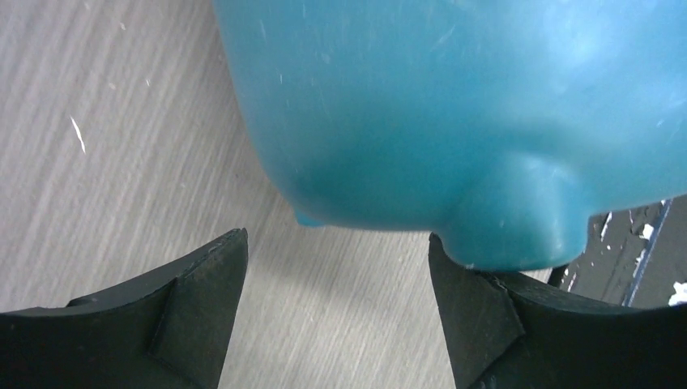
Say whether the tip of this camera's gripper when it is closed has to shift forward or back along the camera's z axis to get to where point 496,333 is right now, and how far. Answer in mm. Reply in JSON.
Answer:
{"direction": "back", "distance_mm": 64}

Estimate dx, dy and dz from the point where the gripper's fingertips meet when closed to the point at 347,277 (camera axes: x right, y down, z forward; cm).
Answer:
(0.5, 4.4, 11.8)

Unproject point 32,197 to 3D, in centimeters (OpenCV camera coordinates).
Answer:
(-22.0, 0.0, 24.5)

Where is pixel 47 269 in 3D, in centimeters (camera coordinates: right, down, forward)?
(-21.1, 5.2, 24.7)

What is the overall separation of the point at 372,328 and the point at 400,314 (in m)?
0.024

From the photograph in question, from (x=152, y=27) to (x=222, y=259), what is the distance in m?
0.215

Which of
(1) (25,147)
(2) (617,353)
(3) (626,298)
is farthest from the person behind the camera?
(3) (626,298)

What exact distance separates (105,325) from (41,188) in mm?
254

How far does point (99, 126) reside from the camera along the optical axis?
247 mm

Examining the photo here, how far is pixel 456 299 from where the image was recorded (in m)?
0.114

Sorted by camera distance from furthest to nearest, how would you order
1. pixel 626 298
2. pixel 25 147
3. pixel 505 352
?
1. pixel 626 298
2. pixel 25 147
3. pixel 505 352

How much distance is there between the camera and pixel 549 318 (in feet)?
0.208

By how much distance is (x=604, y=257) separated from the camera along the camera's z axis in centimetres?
28.4

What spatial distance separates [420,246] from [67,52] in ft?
0.956

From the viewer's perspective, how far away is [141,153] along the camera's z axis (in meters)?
0.251

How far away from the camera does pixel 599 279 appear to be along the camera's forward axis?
0.933 feet

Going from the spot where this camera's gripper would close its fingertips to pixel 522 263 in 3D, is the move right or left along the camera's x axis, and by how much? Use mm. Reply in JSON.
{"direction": "right", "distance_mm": 44}

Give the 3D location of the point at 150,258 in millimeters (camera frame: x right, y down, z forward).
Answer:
(-141, 45, 254)

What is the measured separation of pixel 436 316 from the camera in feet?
0.901

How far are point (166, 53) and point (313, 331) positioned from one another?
231mm

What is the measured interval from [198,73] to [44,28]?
10.7cm

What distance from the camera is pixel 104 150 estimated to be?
248 mm

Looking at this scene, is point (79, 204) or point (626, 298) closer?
point (79, 204)

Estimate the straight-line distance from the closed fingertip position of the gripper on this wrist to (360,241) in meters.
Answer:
0.120

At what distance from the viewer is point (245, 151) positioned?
25.7cm

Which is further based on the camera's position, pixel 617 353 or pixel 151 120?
pixel 151 120

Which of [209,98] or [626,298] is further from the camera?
[626,298]
